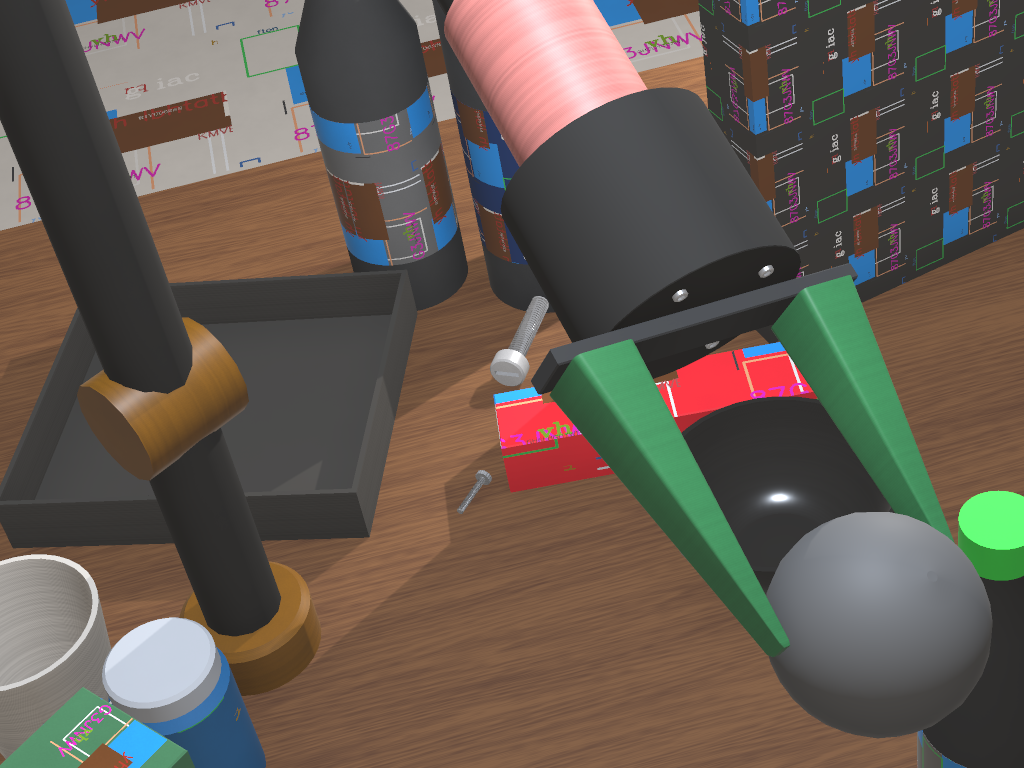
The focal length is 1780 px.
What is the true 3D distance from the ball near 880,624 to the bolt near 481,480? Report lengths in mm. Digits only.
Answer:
557
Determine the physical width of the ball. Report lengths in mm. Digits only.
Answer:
60
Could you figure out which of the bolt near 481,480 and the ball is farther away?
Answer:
bolt
